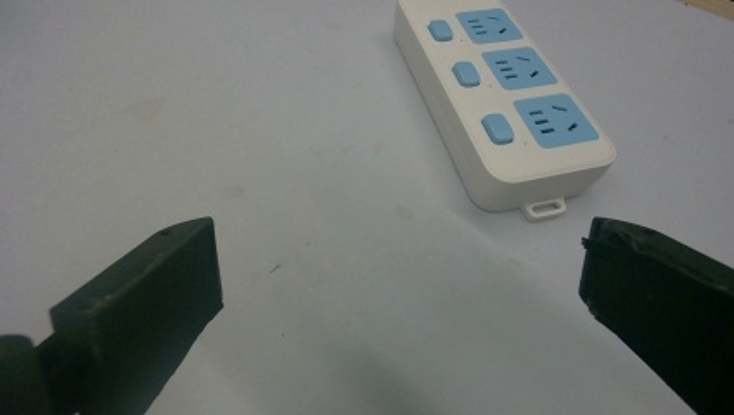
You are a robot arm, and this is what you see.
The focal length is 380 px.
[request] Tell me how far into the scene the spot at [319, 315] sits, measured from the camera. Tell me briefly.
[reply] 0.166 metres, roughly.
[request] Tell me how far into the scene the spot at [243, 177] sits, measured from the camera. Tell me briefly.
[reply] 0.204 metres, roughly.
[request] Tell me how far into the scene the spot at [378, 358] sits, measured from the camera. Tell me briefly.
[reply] 0.157 metres, roughly.
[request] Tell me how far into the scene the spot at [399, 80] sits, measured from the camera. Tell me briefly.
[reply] 0.252 metres, roughly.
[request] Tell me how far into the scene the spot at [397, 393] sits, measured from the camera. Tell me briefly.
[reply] 0.150 metres, roughly.
